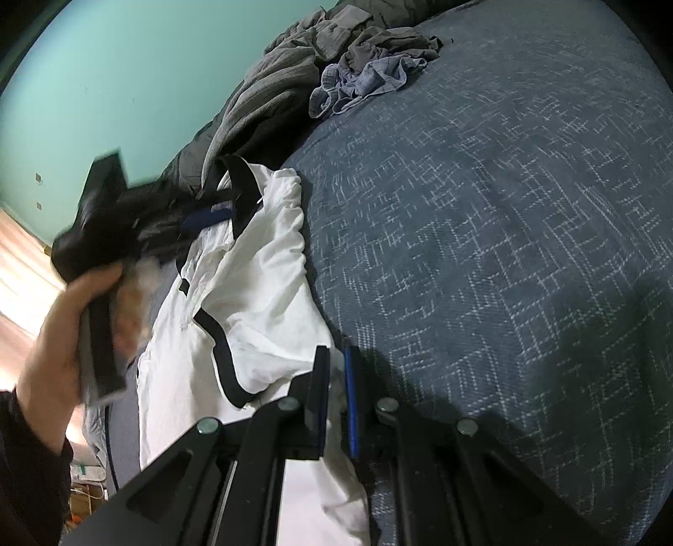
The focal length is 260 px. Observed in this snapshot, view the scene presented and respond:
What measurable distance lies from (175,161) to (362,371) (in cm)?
102.9

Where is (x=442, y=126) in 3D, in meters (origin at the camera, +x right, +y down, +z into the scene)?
(0.079, -0.122, 0.156)

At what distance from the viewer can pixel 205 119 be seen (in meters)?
0.78

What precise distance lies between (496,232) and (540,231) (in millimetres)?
22

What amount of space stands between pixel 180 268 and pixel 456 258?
17.86 inches

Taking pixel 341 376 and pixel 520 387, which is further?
pixel 341 376

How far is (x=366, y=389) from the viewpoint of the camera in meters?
0.10

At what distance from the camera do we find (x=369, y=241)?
0.16m

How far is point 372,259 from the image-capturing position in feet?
0.50

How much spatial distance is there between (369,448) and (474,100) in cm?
23.4

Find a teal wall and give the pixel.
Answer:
[126,63]

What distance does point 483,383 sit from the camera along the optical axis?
8.4cm

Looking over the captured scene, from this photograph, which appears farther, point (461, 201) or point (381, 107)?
point (381, 107)

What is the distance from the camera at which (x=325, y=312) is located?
0.521 feet

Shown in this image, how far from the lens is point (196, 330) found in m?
0.25

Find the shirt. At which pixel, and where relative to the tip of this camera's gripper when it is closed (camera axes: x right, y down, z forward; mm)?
(260, 302), offset (-59, -25, 62)

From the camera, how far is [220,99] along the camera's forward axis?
2.379 ft

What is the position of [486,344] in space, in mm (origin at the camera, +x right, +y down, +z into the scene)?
(60, 23, 90)

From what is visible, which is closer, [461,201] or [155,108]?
[461,201]
